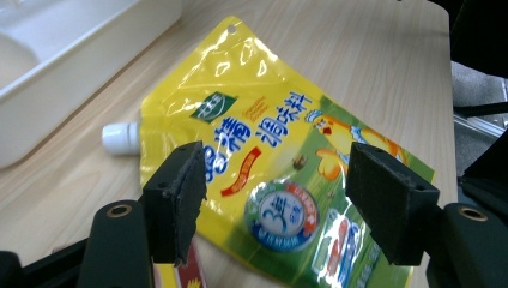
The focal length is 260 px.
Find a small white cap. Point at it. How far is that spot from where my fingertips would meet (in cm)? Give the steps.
Where the fingertips would meet: pixel (276, 161), depth ≈ 11.4 cm
Small white cap: pixel (121, 137), depth ≈ 16.1 cm
Forward = object depth − fingertip depth = 16.1 − 11.4 = 4.7 cm
Right of the fingertips ≈ -9.2 cm
Down from the fingertips ≈ -1.2 cm
Distance = √(forward² + right² + down²) = √(4.7² + (-9.2)² + (-1.2)²) = 10.4 cm
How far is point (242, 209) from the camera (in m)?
0.149
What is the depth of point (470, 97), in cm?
128.4
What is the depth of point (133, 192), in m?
0.161
